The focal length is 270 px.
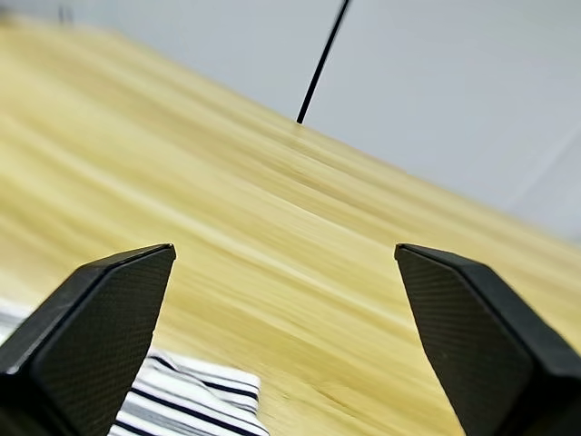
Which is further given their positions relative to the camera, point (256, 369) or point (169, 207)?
point (169, 207)

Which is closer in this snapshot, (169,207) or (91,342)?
(91,342)

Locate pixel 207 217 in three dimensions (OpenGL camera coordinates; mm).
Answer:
(-89, 18, -296)

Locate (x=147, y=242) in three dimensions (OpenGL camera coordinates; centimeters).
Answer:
(-12.4, -0.7, -24.0)

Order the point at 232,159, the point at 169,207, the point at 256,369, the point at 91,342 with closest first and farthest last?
the point at 91,342, the point at 256,369, the point at 169,207, the point at 232,159

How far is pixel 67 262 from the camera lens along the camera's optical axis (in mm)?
198

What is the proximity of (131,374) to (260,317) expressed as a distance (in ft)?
0.523

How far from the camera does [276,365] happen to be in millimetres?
205

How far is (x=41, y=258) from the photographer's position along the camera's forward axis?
0.630 feet

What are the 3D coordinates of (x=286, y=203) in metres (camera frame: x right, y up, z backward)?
(-0.005, 0.044, -0.389)

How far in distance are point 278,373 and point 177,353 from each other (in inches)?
2.82

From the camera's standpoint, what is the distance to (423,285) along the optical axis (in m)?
0.084

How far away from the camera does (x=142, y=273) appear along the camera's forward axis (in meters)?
0.081

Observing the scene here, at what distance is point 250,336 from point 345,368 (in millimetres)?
83

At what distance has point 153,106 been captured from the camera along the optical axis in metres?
0.439

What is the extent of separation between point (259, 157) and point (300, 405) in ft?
1.228

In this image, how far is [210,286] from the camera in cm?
23.4

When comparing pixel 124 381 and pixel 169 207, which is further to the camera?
pixel 169 207

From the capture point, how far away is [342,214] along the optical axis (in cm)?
43.1

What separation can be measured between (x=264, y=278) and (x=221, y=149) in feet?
0.830

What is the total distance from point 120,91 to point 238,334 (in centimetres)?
43.5

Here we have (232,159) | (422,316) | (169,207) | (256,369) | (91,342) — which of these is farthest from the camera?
(232,159)

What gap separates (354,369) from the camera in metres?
0.228
